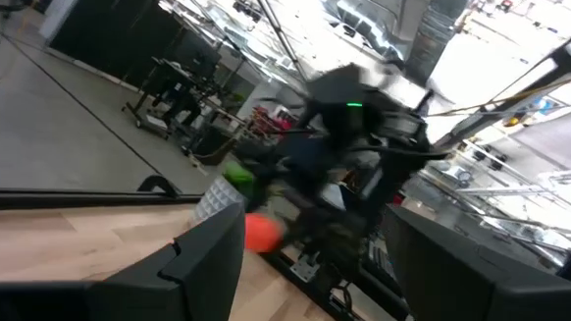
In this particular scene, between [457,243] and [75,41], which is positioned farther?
[75,41]

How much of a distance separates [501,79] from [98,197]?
13.497ft

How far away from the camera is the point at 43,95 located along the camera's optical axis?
10.822ft

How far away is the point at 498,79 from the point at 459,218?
7.247 feet

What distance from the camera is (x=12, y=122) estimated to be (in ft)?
8.159

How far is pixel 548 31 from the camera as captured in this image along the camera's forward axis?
2.753 m

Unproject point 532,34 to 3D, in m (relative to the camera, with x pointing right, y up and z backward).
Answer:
(2.254, 1.148, -2.866)

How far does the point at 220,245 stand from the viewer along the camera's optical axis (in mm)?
76

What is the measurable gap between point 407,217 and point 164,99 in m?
5.427

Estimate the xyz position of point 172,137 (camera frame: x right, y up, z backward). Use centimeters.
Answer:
(-170.8, 33.9, -478.1)

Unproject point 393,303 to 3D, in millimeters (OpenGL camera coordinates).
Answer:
(365, -483, -1063)

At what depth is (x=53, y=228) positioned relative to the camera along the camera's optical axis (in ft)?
1.368

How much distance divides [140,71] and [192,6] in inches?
52.83

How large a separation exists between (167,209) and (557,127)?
4557mm

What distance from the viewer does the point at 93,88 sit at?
4.500m

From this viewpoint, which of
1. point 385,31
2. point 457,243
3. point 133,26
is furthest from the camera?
point 133,26

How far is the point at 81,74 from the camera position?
4759mm

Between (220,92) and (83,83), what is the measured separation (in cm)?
190.7

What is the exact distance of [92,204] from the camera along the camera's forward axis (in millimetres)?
516

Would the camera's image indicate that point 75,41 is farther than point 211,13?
No

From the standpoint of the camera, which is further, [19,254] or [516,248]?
[516,248]

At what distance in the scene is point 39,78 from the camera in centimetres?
365.5

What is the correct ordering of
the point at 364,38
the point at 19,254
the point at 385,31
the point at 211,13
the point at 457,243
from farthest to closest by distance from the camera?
the point at 211,13
the point at 364,38
the point at 385,31
the point at 19,254
the point at 457,243
